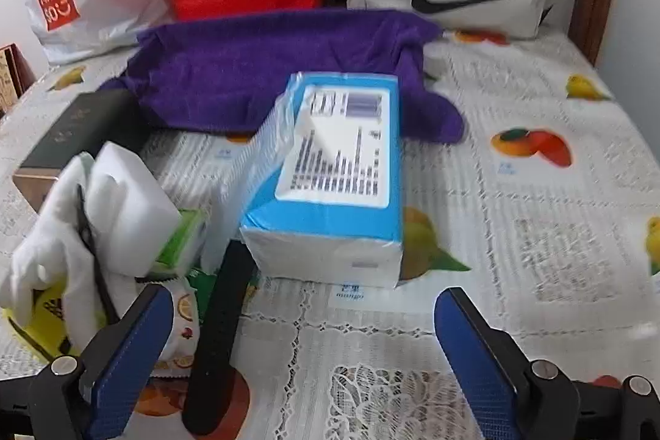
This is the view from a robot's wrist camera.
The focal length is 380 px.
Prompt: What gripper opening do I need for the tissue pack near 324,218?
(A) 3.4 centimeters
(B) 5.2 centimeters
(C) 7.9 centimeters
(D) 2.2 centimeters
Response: (C)

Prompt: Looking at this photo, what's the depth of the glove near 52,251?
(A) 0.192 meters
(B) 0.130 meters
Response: (A)

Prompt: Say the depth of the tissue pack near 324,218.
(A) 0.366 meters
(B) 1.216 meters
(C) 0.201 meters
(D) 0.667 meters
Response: (C)

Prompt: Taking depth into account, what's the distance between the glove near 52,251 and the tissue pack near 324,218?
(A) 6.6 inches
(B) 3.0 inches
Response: (A)

